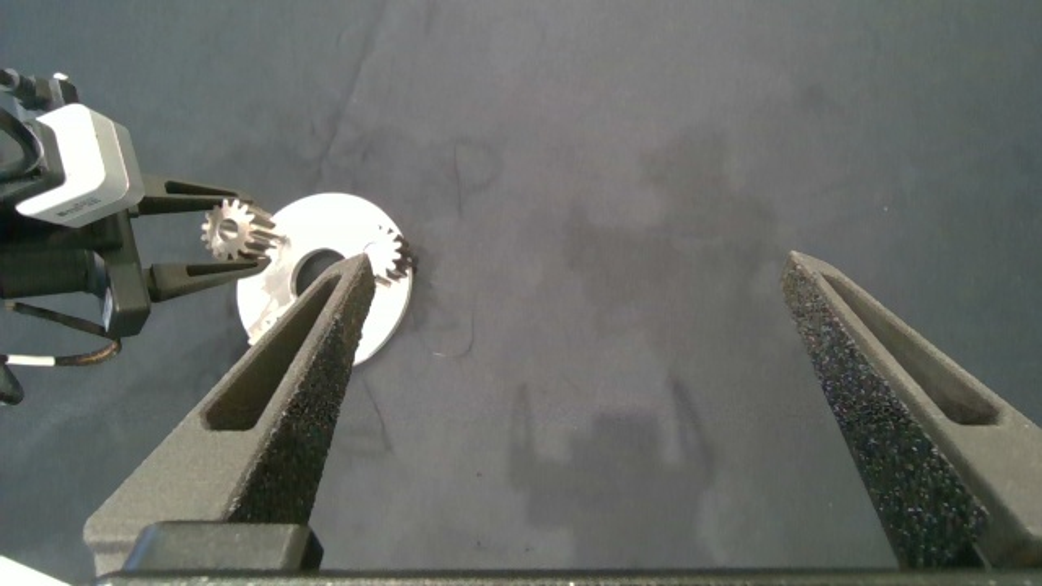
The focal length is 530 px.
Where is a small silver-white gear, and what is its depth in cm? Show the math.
Position in the image: (240, 235)
Endpoints: (240, 202), (240, 258)
Span in the image = 258 - 202 = 56 px
Actual span ≈ 3.8 cm
Distance = focal length * actual span / span in the image = 530 * 3.8 / 56 = 36.0 cm
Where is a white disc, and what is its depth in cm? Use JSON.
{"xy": [331, 220], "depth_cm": 41.0}
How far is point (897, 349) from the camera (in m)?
0.10
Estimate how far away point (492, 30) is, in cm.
42.8
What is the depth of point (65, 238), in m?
0.27
